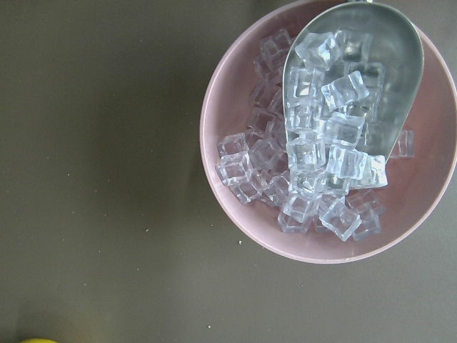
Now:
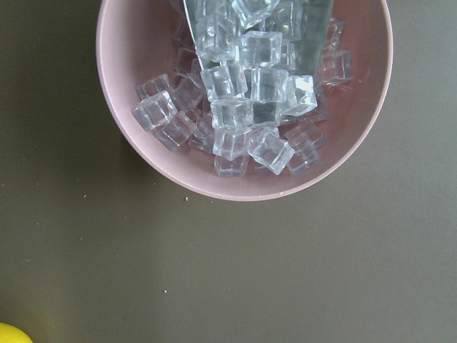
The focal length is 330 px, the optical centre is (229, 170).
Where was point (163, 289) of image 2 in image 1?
[208, 324]
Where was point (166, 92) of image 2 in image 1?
[246, 153]
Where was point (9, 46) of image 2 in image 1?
[97, 88]
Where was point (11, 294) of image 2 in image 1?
[65, 314]
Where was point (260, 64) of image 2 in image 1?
[341, 142]
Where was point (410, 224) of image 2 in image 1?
[445, 286]
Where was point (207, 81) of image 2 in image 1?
[290, 151]
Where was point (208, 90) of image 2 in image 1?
[290, 159]
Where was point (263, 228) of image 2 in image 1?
[308, 276]
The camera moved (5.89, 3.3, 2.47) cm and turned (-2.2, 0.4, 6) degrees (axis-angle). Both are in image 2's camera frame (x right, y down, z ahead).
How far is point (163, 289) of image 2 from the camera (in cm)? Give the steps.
Match in image 1: (208, 324)
Lens distortion: small
Corrected for the turn = (208, 324) rotated by (2.2, -0.4, -6) degrees = (221, 310)
Parallax in x = 221 − 163 = 58 px
Pixels from centre = 221 − 229 = -8 px
Depth = (focal length × move right − pixels from centre × move ahead) / parallax = (330 × 5.89 − (-8) × 2.47) / 58 = (1943.7 − (-19.76)) / 58 = 1963.46 / 58 = 33.9 cm
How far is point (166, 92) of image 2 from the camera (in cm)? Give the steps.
Match in image 1: (246, 153)
Lens distortion: small
Corrected for the turn = (246, 153) rotated by (2.2, -0.4, -6) degrees = (241, 139)
Parallax in x = 241 − 166 = 75 px
Pixels from centre = 241 − 229 = 12 px
Depth = (focal length × move right − pixels from centre × move ahead) / parallax = (330 × 5.89 − 12 × 2.47) / 75 = (1943.7 − 29.64) / 75 = 1914.06 / 75 = 25.5 cm
